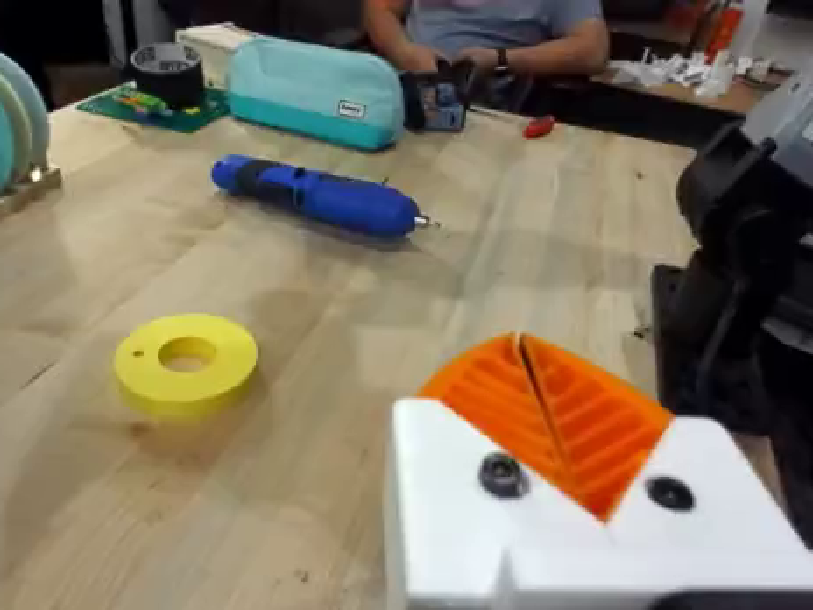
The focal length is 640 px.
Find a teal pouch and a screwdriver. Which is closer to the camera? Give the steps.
Teal pouch: at (316, 90), depth ≈ 76.1 cm
Screwdriver: at (316, 193), depth ≈ 58.2 cm
Comparison: 58.2 < 76.1
Closer: screwdriver
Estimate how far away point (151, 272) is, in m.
0.512
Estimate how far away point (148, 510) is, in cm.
33.0
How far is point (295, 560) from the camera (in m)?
0.316
